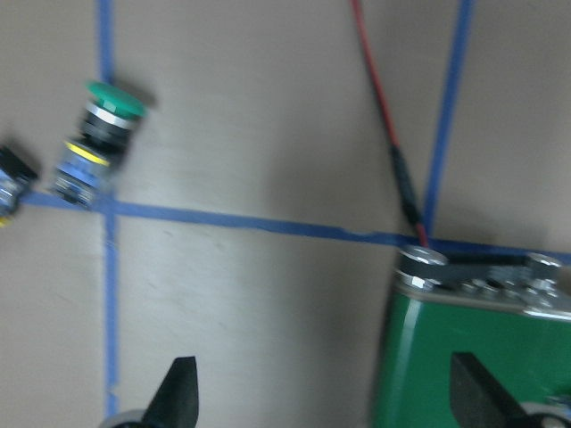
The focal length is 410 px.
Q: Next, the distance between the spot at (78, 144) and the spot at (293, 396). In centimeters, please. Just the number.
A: 26.0
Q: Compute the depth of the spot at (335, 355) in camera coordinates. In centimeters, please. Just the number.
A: 34.6
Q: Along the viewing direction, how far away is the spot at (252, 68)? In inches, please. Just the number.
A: 11.3
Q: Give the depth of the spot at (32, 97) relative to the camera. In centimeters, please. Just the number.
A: 28.9
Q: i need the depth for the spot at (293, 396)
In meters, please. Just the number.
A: 0.355
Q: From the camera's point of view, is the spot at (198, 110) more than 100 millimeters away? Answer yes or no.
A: Yes.
